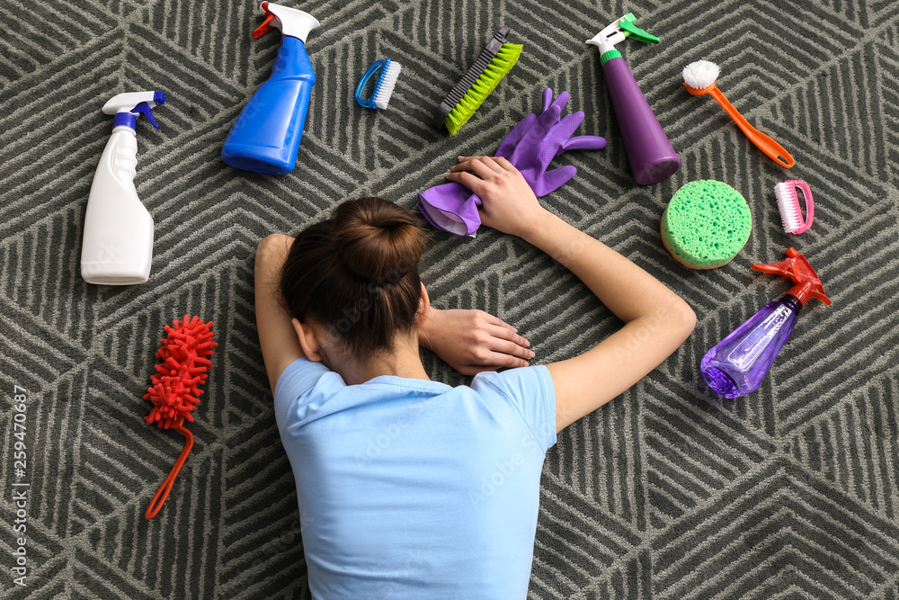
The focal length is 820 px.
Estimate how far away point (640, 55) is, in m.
1.182
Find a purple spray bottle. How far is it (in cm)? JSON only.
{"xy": [634, 106], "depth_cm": 112.0}
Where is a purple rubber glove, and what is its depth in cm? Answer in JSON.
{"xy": [524, 156], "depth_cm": 112.0}
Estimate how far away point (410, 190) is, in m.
1.127
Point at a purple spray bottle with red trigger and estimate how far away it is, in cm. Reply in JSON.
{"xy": [762, 331], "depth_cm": 108.4}
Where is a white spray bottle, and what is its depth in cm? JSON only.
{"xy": [119, 201], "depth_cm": 108.3}
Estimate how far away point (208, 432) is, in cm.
106.7
